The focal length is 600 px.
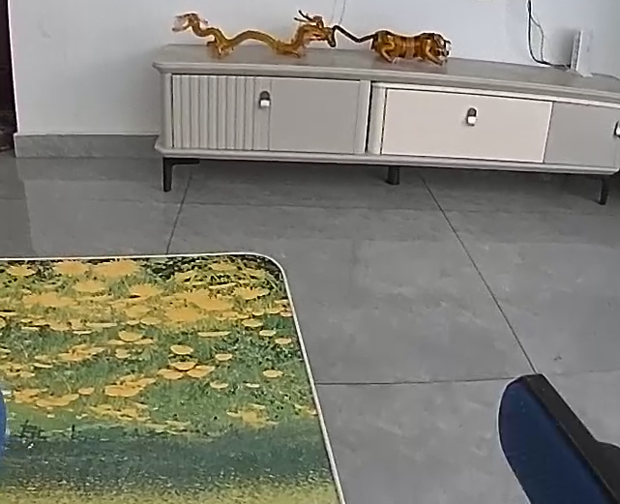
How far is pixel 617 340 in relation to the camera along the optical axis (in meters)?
1.243

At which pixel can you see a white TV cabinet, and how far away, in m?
(418,118), 1.747 m

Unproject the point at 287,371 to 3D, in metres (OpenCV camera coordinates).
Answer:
(-0.015, 0.083, 0.408)

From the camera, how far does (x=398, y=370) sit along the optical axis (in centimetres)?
113.4

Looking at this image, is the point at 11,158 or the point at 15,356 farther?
the point at 11,158

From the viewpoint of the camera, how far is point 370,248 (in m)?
1.562

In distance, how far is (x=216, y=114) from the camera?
169.1cm

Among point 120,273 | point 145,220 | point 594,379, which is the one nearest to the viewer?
point 120,273

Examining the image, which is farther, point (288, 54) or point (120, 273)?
point (288, 54)

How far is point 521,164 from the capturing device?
6.060 feet

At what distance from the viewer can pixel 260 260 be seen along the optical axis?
54.8 cm

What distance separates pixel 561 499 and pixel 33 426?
338 millimetres

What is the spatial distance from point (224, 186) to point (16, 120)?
89.4cm

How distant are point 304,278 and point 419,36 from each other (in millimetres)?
915

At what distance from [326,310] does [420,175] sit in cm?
91.6

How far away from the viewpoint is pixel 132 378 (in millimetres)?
388

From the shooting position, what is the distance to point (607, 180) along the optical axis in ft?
6.460

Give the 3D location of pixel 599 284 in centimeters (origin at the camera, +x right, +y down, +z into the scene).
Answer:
(77.7, 9.8, 146.4)
